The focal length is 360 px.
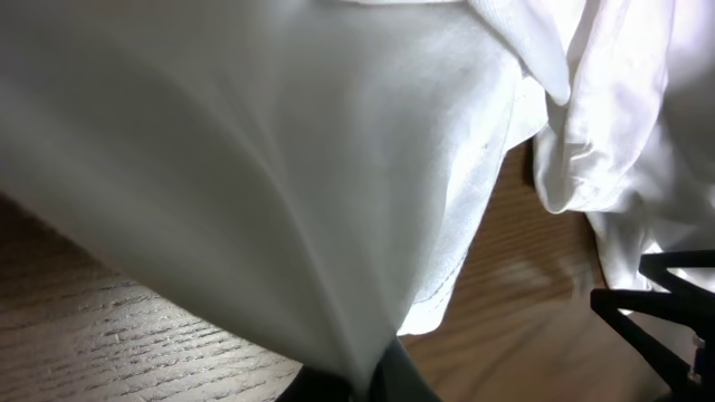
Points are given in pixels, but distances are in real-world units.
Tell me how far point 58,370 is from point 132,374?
0.018 m

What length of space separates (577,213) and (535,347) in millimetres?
89

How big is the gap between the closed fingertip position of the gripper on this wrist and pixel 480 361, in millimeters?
137

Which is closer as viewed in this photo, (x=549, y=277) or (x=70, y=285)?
(x=70, y=285)

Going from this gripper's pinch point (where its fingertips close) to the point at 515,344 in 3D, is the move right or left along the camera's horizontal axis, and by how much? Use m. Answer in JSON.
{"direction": "right", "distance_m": 0.094}

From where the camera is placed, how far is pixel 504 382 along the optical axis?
0.220 meters

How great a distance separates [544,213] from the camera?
0.651 ft

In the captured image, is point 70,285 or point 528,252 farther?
point 528,252

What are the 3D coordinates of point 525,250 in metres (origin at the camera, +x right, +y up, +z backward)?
(0.090, -0.027, -0.198)

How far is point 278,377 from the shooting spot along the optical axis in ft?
0.439

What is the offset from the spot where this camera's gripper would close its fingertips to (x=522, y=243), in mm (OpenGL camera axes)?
(88, 11, -99)

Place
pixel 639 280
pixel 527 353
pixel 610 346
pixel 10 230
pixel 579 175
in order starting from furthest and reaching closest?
pixel 610 346
pixel 639 280
pixel 527 353
pixel 579 175
pixel 10 230

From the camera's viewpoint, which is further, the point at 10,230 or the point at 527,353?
the point at 527,353

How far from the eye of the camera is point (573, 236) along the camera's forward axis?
220 millimetres

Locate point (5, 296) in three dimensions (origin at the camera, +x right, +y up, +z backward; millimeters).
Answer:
(-86, -23, -87)

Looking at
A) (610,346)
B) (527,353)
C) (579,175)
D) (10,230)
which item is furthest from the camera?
(610,346)

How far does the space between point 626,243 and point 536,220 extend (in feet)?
0.285

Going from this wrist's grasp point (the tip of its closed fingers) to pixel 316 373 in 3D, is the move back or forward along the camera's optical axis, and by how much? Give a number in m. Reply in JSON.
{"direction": "back", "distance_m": 0.034}

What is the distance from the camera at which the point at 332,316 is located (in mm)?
95

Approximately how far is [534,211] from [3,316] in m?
0.210

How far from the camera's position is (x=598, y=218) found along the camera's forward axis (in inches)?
8.46

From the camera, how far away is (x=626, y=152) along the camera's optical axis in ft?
0.515

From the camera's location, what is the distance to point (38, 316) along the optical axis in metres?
0.092

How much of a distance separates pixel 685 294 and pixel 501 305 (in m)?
0.088

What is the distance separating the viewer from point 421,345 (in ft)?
0.563

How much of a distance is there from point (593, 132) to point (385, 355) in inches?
5.49

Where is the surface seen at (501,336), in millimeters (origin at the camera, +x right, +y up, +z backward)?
(80, -77, -206)
